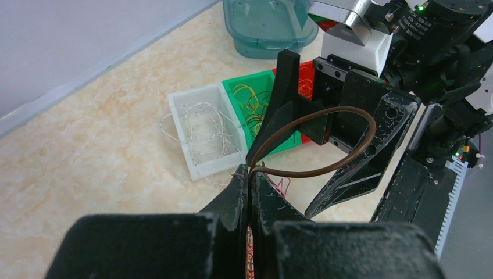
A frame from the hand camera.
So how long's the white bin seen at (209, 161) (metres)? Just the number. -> 0.184
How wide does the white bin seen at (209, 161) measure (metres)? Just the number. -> 0.120
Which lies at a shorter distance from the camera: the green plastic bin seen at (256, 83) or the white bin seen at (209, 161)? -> white bin
